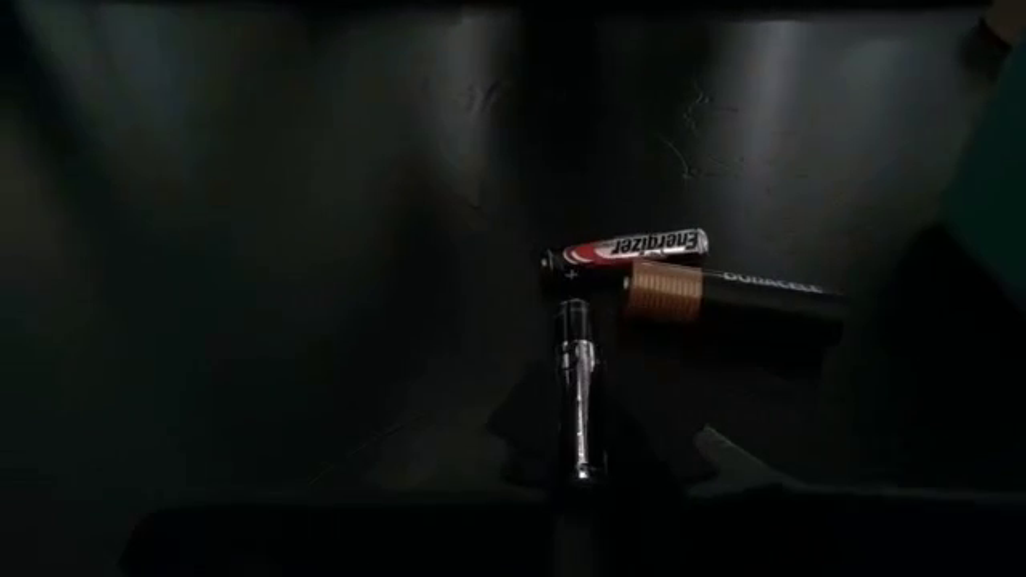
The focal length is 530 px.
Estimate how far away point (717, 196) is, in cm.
14.9
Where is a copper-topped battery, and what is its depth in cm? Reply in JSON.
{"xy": [661, 287], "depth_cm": 11.5}
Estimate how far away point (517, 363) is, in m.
0.108
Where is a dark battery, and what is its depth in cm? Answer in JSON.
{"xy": [582, 266], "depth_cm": 12.4}
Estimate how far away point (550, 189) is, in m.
0.150
